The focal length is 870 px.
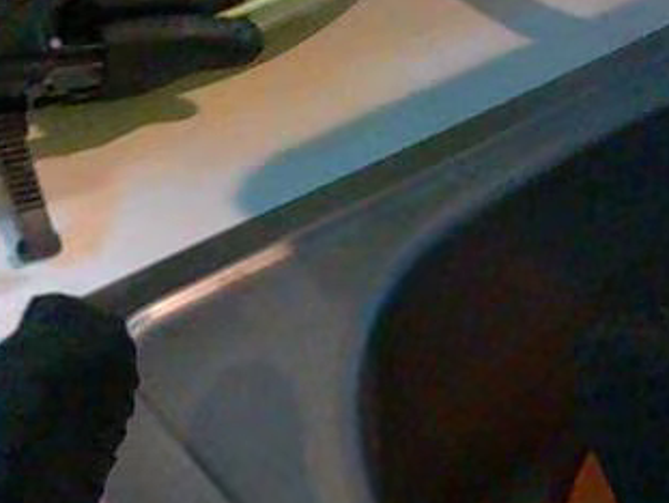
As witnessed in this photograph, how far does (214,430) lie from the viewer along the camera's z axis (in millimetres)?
195

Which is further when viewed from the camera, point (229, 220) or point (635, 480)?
point (229, 220)

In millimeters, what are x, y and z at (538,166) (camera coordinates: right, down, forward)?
(66, -28, 283)

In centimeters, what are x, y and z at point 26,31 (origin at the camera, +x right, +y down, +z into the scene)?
(-8.0, -5.7, 21.9)

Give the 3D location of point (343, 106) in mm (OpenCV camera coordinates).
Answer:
(2, -54, 320)

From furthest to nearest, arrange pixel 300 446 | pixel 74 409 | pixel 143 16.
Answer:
pixel 143 16 > pixel 300 446 > pixel 74 409

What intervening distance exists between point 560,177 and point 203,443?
0.517 ft

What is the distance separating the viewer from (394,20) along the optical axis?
383mm

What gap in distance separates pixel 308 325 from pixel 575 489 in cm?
18.7

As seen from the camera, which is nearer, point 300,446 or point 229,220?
point 300,446

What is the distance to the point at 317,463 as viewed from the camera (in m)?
0.188

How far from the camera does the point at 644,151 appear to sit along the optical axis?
31.2 cm

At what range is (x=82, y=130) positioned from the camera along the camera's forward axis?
0.323 m

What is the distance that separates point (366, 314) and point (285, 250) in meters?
0.034

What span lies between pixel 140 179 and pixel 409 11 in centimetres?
16.5

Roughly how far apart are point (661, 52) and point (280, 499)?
9.61 inches

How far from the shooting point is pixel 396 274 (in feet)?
0.800

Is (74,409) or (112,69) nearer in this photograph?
(74,409)

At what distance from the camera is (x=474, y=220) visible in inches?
10.51

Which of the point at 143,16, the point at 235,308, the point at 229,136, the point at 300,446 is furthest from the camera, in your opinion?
the point at 229,136

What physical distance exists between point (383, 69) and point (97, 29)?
129 mm

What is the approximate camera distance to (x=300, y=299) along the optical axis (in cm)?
23.2

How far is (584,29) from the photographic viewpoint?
36.2 cm
